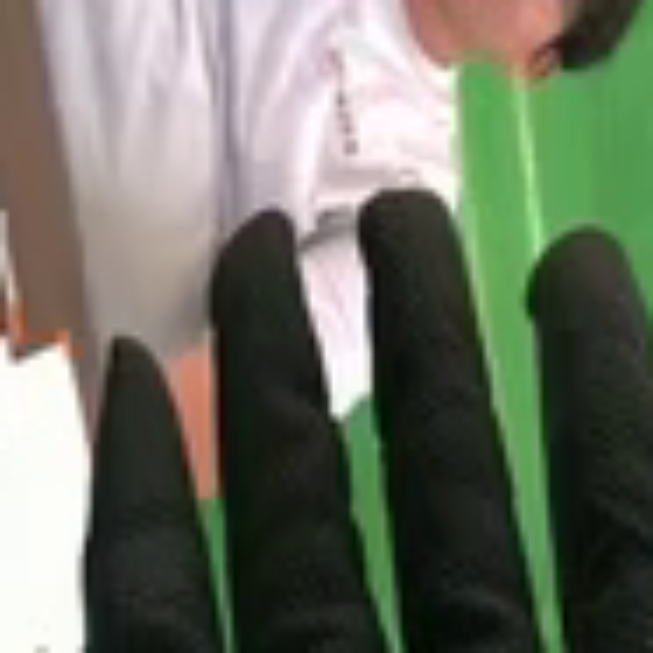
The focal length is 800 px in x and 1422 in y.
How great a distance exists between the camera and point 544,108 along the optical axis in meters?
1.456

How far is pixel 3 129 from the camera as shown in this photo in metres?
0.433

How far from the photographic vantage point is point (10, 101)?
44.8 cm

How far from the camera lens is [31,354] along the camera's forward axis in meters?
0.413

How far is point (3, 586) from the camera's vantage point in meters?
0.339

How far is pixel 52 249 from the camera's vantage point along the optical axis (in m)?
0.471
